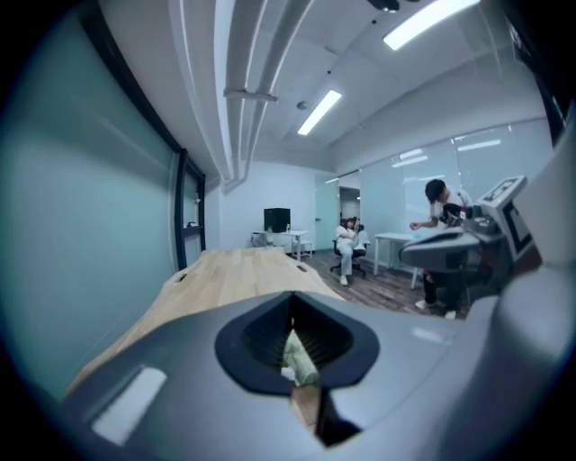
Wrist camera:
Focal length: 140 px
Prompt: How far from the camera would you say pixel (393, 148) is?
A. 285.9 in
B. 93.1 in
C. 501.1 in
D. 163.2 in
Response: B. 93.1 in

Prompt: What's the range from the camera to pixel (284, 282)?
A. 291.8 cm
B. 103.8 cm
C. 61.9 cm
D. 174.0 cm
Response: C. 61.9 cm

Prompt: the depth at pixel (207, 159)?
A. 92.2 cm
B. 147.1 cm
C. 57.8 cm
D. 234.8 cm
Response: B. 147.1 cm

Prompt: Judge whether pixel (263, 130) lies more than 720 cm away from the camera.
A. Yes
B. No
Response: B. No

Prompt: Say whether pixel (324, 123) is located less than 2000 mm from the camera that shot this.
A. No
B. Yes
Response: A. No

